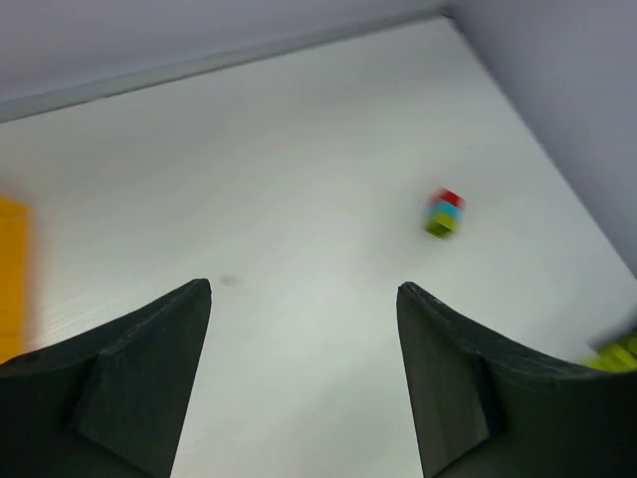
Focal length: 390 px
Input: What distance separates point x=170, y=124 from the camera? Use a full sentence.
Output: The estimated depth of point x=170, y=124 from the camera is 46.6 cm.
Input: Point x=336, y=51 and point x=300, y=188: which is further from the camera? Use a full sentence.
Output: Comparing point x=336, y=51 with point x=300, y=188, the object at greater depth is point x=336, y=51.
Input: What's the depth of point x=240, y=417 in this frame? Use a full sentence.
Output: By my estimate, point x=240, y=417 is 38.7 cm from the camera.
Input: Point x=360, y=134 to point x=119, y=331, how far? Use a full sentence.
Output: distance from point x=360, y=134 to point x=119, y=331 is roughly 51.6 cm
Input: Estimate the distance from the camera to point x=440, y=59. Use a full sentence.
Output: Point x=440, y=59 is at a depth of 68.6 cm.
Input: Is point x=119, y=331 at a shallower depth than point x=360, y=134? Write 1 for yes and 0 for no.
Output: 1
